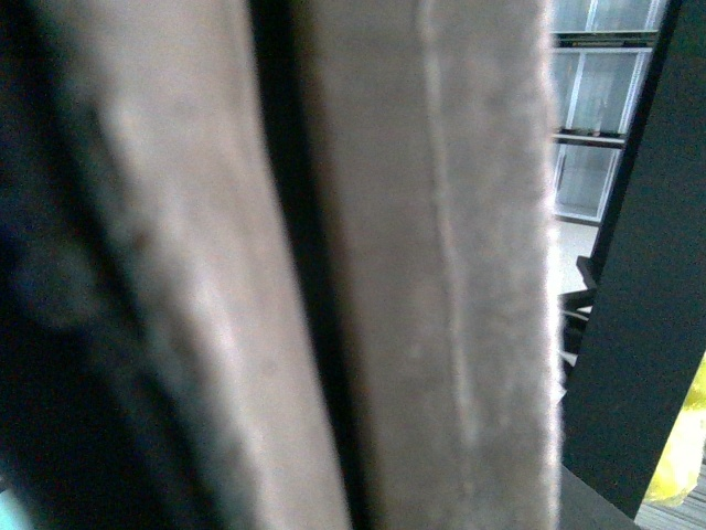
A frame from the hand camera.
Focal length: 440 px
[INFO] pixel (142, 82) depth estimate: 0.052 m.
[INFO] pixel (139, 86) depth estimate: 0.052 m.
